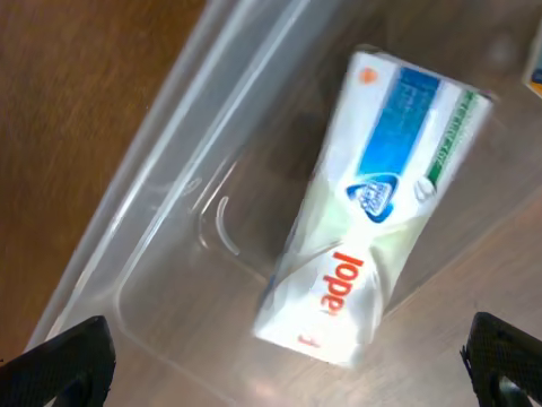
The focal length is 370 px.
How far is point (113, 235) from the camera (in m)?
0.201
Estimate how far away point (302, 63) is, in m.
0.152
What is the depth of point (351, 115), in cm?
12.3
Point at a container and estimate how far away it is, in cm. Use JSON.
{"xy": [151, 198], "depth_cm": 18.8}
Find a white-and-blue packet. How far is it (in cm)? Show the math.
Pixel: (366, 244)
Edge pixels: (314, 356), (426, 69)
Apparent span = √((426 − 314)² + (356 − 69)²) = 308 px
Physical span ≈ 12.0 cm
Distance = focal length × physical span ÷ apparent span = 370 × 12.0 ÷ 308 = 14.4 cm
